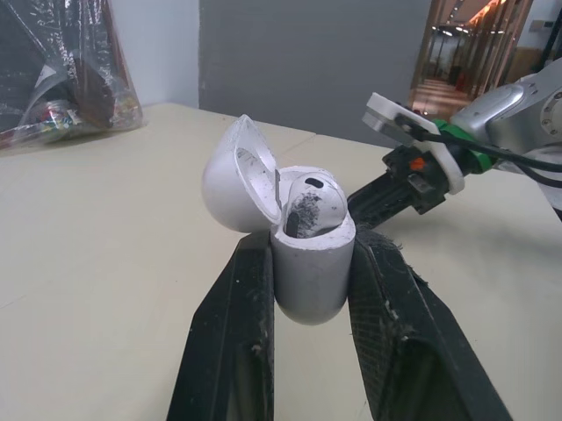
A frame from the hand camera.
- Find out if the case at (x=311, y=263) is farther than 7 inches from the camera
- No
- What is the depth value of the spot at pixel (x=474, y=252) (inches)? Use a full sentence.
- The z-distance from the camera to the spot at pixel (x=474, y=252) is 12.6 inches.
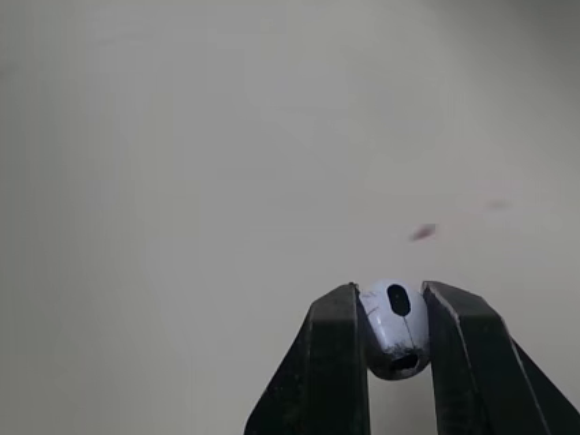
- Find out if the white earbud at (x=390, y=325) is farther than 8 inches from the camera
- No
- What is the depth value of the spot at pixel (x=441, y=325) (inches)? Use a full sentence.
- The z-distance from the camera to the spot at pixel (x=441, y=325) is 3.2 inches.
